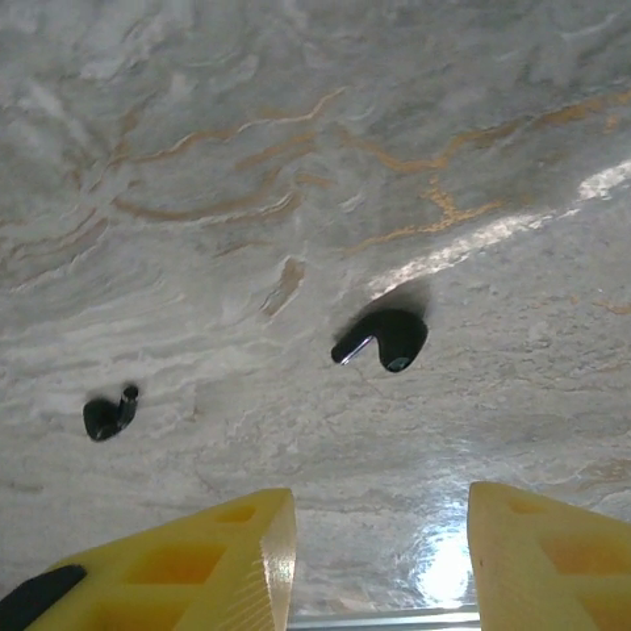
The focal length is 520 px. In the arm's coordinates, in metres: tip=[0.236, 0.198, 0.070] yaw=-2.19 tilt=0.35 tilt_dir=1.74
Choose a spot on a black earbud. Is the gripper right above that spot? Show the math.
Black earbud: pixel (398, 331)
Spot straight below the gripper: (434, 310)
Error right in the image ≈ -0.009 m
Error up in the image ≈ -0.005 m
Image right, in the arm's axes = (cos(yaw), sin(yaw)) = (cos(-2.19), sin(-2.19)) = (-0.580, -0.814)
Image up, in the arm's axes = (-sin(yaw), cos(yaw)) = (0.814, -0.580)
Move = error right · image right + error up · image up = -0.009 · (-0.580, -0.814) + (-0.005) · (0.814, -0.580) = (0.001, 0.010) m
Goal = tip + move = (0.236, 0.198) + (0.001, 0.010) = (0.237, 0.208) m
Distance to move = √(0.001² + 0.010²) = 0.010 m
Lined up (within 0.02 m)? 0.010 < 0.02, so yes
